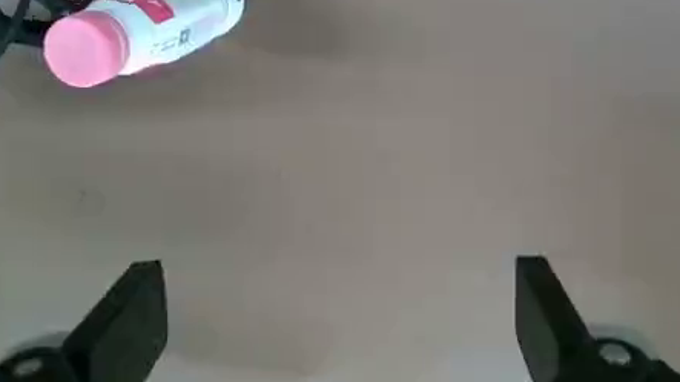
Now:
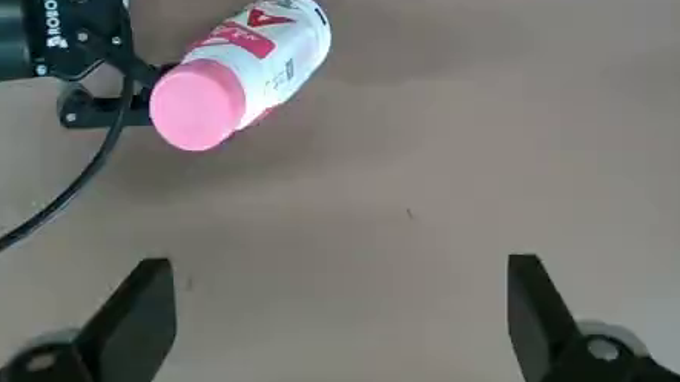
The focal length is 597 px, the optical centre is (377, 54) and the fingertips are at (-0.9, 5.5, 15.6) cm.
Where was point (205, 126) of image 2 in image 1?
[88, 69]
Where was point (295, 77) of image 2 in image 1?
[189, 42]
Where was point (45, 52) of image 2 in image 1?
out of view
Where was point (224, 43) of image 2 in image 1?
[127, 2]
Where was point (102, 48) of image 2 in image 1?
out of view
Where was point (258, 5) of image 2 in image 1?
out of view
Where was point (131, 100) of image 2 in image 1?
[27, 23]
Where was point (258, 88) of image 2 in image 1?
[145, 48]
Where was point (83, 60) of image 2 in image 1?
out of view
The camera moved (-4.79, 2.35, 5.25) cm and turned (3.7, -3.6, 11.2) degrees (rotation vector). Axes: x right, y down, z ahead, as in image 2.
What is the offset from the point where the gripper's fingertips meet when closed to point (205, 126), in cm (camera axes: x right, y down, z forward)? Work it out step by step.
In image 1: (88, 69)
Lens distortion: small
Corrected for the turn = (88, 69) rotated by (-3.7, 3.6, -11.2) degrees = (143, 158)
Shift in x = 143 - 205 = -62 px
Pixels from centre = 143 - 377 = -234 px
Depth = (focal length · move right - pixels from centre · move ahead) / shift = (597 · (-4.79) - (-234) · 5.25) / (-62) = (-2859.63 - (-1228.5)) / (-62) = -1631.13 / (-62) = 26.3 cm
Right of the camera = (x - centre x) · depth / focal length = (205 - 377) · 26.3 / 597 = -7.6 cm
Down from the camera = (y - centre y) · depth / focal length = (126 - 54) · 26.3 / 597 = 3.2 cm
From the fingertips = (right, down, depth) - fingertips = (-7.6, 3.2, 26.3) - (-0.9, 5.5, 15.6) = (-6.7, -2.3, 10.7) cm
Between the fingers? no
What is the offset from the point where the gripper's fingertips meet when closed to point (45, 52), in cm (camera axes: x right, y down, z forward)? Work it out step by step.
In image 1: out of view, so can't triangulate
Depth ≈ 31.2 cm
Right of the camera = (x - centre x) · depth / focal length = (45 - 377) · 31.2 / 597 = -17.4 cm
Down from the camera = (y - centre y) · depth / focal length = (52 - 54) · 31.2 / 597 = -0.1 cm
From the fingertips = (right, down, depth) - fingertips = (-17.4, -0.1, 31.2) - (-0.9, 5.5, 15.6) = (-16.5, -5.6, 15.6) cm
Between the fingers? no
